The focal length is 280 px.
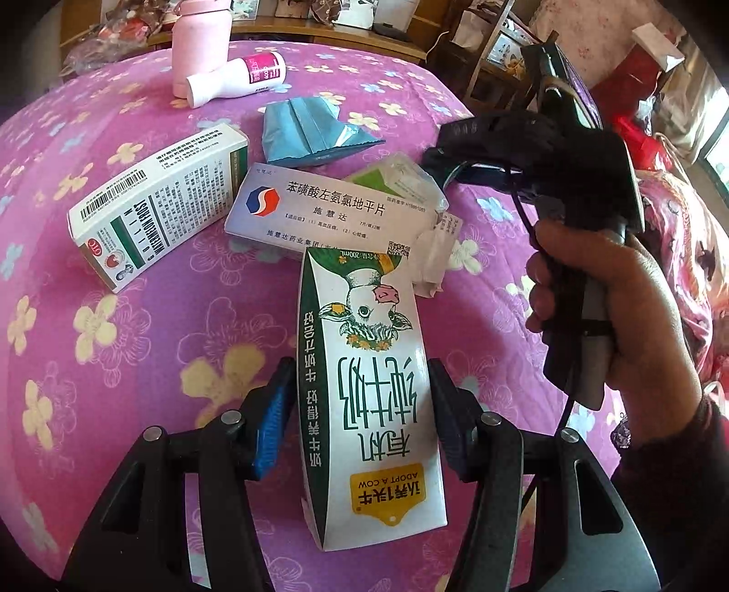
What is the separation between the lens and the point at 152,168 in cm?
9.7

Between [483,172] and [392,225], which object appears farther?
[483,172]

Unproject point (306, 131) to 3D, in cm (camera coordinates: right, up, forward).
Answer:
(-4.2, 12.9, 18.7)

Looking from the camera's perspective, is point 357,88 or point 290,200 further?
point 357,88

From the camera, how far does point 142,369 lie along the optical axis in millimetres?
103

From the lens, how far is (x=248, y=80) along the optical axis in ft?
0.697

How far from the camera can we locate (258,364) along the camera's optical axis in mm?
123

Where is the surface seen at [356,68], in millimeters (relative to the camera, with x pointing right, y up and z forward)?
(-9, 406, 373)

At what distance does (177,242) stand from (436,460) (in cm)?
16.7

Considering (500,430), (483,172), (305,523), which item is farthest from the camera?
(483,172)

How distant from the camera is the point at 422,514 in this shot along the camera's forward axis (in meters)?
0.076

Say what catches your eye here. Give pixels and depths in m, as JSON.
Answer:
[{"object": "purple flowered tablecloth", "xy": [136, 346], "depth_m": 0.106}, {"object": "green packet", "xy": [392, 177], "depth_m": 0.182}, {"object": "green-striped box", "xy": [160, 200], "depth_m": 0.104}, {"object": "blue wrapper", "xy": [309, 132], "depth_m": 0.186}, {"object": "white medicine box", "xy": [337, 209], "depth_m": 0.144}]

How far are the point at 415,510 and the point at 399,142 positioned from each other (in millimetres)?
297

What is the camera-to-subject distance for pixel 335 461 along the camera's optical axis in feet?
0.263

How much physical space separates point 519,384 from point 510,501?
0.136 metres

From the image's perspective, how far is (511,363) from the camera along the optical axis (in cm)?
16.4

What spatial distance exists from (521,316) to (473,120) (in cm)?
14.2

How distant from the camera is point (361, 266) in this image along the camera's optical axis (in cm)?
11.9
